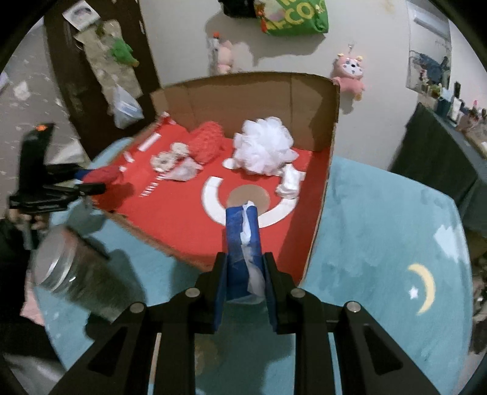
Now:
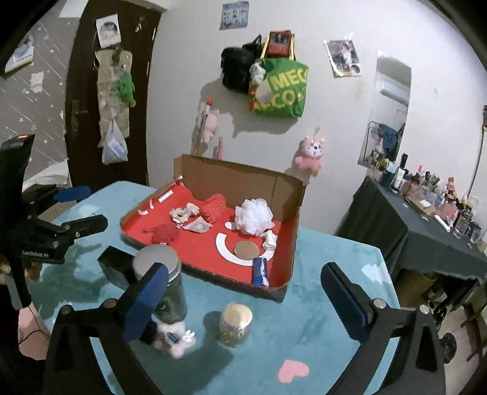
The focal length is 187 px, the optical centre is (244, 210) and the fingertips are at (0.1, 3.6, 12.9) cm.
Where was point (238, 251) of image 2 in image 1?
[233, 203]
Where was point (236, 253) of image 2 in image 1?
[230, 207]
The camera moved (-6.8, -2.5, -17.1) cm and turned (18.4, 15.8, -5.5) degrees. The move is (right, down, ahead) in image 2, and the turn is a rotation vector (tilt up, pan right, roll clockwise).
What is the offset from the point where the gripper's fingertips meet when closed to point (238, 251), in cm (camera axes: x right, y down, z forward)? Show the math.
Same point in image 1: (233, 203)
Lens distortion: small
Corrected for the turn = (233, 203) rotated by (-18.4, -15.8, 5.5) degrees = (175, 262)
Parallax in x = 175 - 238 = -63 px
Pixels from centre = 175 - 244 = -69 px
Depth = (focal length * move right - pixels from centre * move ahead) / parallax = (187 * (-6.8) - (-69) * (-17.1)) / (-63) = (-1271.6 - 1179.9) / (-63) = -2451.5 / (-63) = 38.9 cm
Right of the camera = (x - centre x) * depth / focal length = (238 - 244) * 38.9 / 187 = -1.2 cm
Down from the camera = (y - centre y) * depth / focal length = (251 - 210) * 38.9 / 187 = 8.5 cm
From the fingertips = (right, down, depth) - fingertips = (-1.2, 8.5, 38.9) - (0.1, 3.6, 12.9) = (-1.3, 4.9, 26.0) cm
Between the fingers? no
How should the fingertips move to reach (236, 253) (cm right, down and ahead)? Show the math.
Same point in image 1: (230, 207)
Lens distortion: small
Corrected for the turn = (230, 207) rotated by (-18.4, -15.8, 5.5) degrees = (170, 267)
Parallax in x = 170 - 236 = -66 px
Pixels from centre = 170 - 244 = -74 px
Depth = (focal length * move right - pixels from centre * move ahead) / parallax = (187 * (-6.8) - (-74) * (-17.1)) / (-66) = (-1271.6 - 1265.4) / (-66) = -2537 / (-66) = 38.4 cm
Right of the camera ≈ -1.5 cm
Down from the camera ≈ 8.9 cm
From the fingertips = (right, down, depth) - fingertips = (-1.5, 8.9, 38.4) - (0.1, 3.6, 12.9) = (-1.6, 5.3, 25.5) cm
Between the fingers? no
